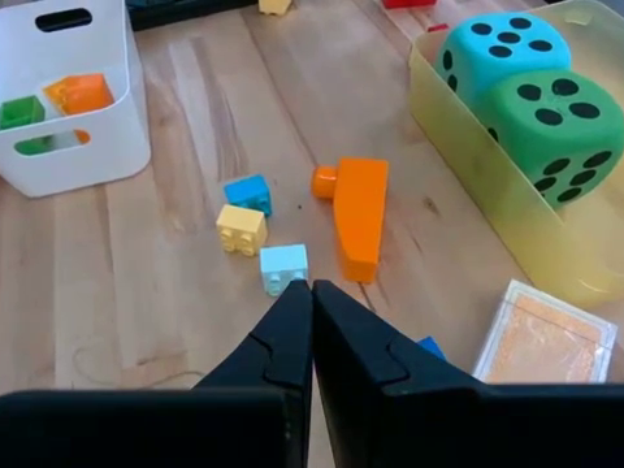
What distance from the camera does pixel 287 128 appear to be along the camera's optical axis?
1.334 feet

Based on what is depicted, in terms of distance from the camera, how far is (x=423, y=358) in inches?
2.70

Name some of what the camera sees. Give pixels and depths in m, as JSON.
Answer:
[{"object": "long orange plastic block", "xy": [359, 215], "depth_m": 0.310}]

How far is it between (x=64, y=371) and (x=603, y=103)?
0.41 m

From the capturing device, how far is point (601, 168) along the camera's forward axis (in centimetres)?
31.2

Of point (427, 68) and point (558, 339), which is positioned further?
point (427, 68)

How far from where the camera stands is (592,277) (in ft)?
0.87

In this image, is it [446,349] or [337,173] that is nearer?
[446,349]

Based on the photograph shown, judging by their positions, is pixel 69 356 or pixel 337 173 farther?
pixel 337 173

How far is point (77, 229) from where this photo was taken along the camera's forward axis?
1.113 ft

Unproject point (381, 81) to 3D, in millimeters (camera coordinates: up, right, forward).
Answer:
(159, 71, 446)

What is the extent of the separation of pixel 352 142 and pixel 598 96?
0.18m

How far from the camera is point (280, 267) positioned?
0.29 meters

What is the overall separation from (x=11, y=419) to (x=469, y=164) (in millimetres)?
355

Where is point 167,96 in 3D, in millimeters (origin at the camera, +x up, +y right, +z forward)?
(146, -154, 435)

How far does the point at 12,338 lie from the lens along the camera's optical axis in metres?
0.28

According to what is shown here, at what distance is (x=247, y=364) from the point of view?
64mm

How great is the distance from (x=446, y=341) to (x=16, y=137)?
0.35 m
